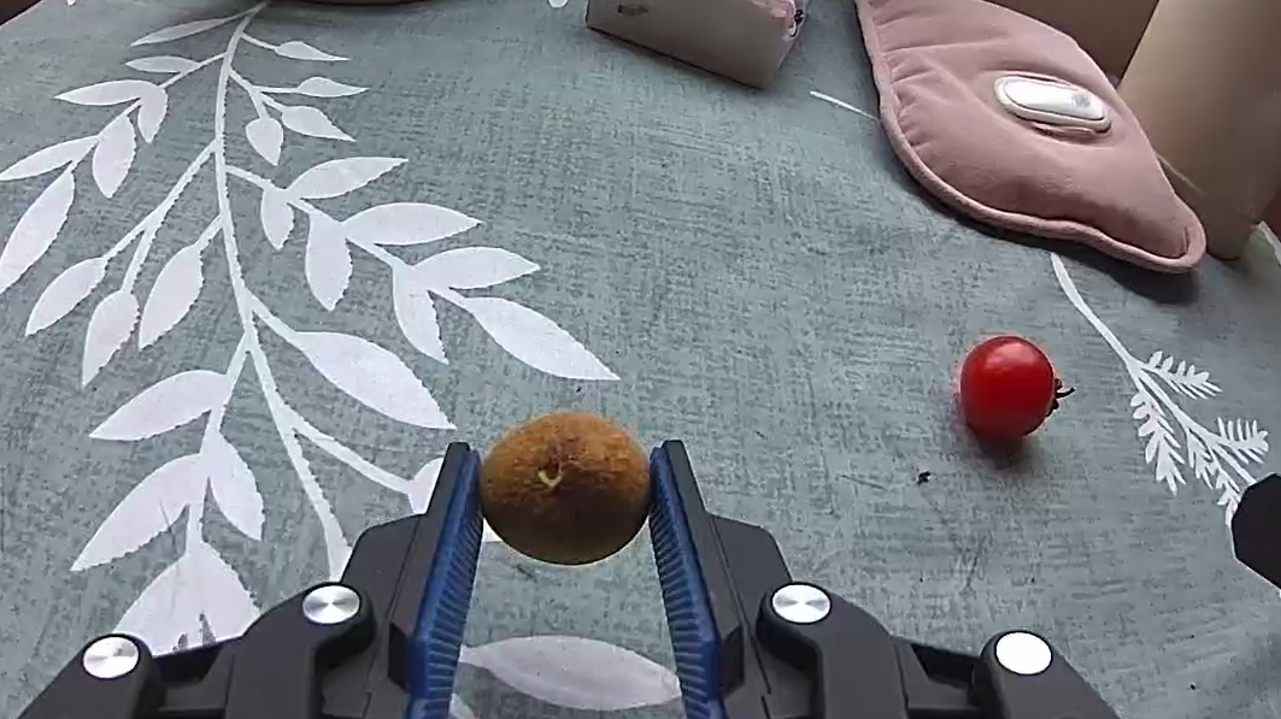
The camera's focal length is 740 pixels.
1. Suppose a laser rangefinder on the camera measures both. Which reflection returns sooner, the small brown fruit at (562, 488) or the red tomato at (1010, 384)?
the small brown fruit
2. If the red tomato at (1010, 384) is handed over to where the small brown fruit at (562, 488) sits, which way does it travel in the image, right or left?
left
3. With depth measured from the camera, does `depth(the small brown fruit at (562, 488)) > depth(the red tomato at (1010, 384))` hold?
no
